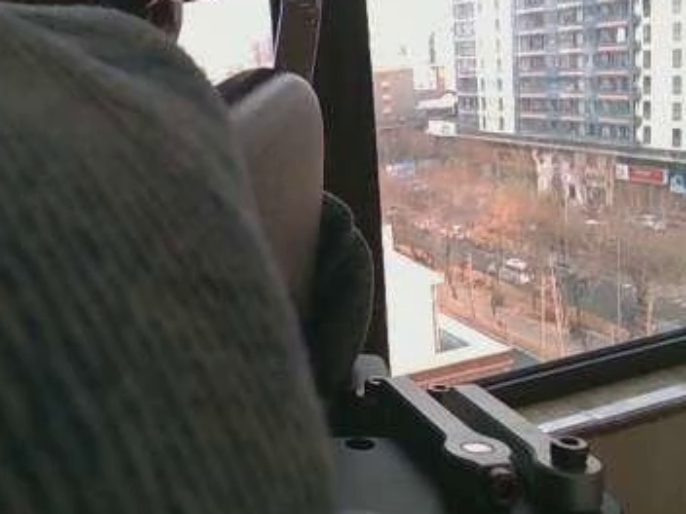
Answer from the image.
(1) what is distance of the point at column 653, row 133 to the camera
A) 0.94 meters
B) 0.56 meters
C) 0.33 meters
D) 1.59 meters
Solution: D
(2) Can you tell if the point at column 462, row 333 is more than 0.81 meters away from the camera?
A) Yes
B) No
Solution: A
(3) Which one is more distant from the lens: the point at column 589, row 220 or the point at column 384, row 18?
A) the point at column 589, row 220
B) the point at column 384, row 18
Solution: A
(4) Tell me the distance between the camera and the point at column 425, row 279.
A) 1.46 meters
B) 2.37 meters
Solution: A
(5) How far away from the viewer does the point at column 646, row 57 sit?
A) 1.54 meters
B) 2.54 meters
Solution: A
